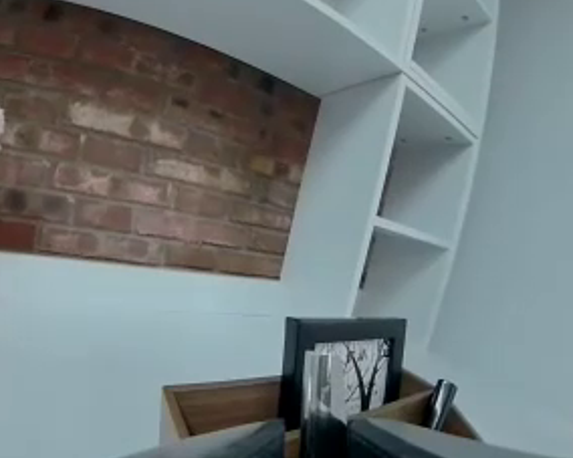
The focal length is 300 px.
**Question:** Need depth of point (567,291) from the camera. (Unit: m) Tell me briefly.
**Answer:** The camera sees point (567,291) at a depth of 0.431 meters.

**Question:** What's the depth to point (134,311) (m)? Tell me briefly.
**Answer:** The range from the camera to point (134,311) is 0.513 meters.

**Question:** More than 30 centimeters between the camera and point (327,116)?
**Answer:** yes

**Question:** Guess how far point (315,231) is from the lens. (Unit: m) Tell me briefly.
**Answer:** Point (315,231) sits 0.588 meters from the camera.

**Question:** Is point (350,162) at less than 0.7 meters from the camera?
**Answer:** yes

